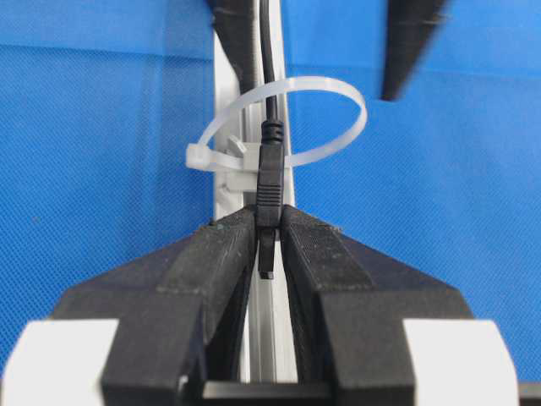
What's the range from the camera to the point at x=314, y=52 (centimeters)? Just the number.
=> 26.9
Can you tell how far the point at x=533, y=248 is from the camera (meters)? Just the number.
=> 0.230
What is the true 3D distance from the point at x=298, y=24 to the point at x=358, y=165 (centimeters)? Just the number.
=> 8.7
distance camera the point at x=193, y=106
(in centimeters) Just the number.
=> 24.7
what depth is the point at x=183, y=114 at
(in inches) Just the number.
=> 9.6
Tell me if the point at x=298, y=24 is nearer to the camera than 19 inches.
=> Yes
